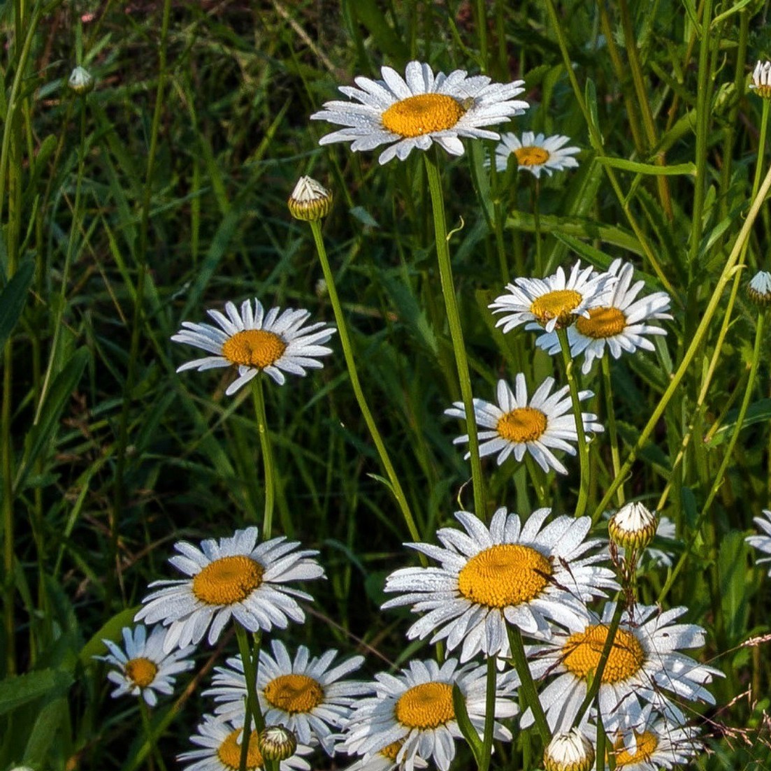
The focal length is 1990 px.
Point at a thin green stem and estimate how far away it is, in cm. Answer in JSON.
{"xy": [456, 332], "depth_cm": 40.7}
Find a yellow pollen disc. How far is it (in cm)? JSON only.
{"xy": [504, 575], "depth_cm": 41.1}
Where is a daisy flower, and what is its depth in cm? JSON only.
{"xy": [502, 579], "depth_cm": 40.9}
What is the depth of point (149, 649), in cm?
55.9
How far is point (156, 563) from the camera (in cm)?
69.7
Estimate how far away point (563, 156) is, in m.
0.647
